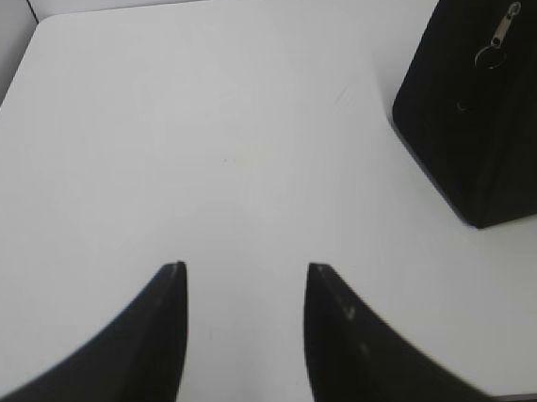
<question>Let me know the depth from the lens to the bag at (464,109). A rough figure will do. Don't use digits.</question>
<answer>Fifteen inches</answer>
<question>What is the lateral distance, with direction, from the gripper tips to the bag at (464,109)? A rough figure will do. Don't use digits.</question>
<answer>Seven inches right</answer>
